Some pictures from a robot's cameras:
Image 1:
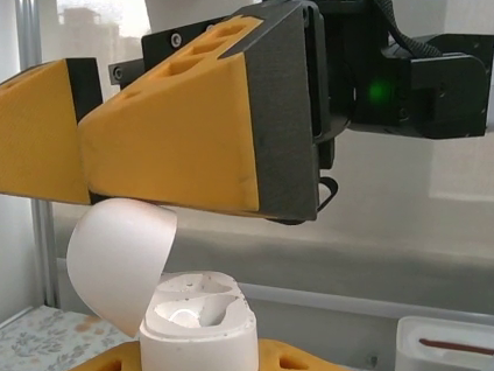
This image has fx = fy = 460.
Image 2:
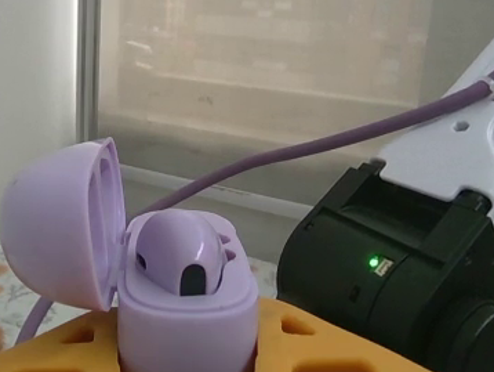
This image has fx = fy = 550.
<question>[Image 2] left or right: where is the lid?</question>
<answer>left</answer>
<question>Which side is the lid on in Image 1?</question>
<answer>left</answer>
